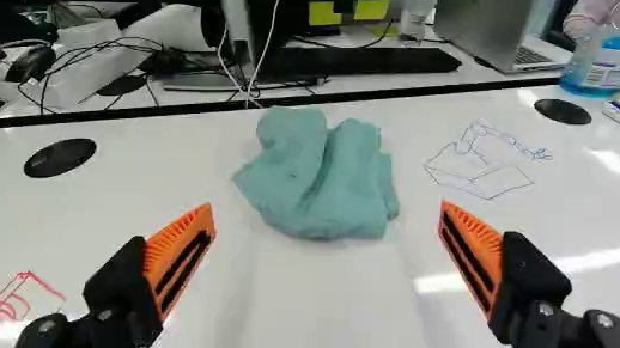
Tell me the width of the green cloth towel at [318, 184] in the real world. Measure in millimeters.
approximately 197 millimeters
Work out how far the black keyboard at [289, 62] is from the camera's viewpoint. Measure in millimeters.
approximately 595 millimeters
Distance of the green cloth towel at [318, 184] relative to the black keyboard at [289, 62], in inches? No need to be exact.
approximately 14 inches
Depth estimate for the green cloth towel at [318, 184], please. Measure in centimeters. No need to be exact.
approximately 34 centimeters
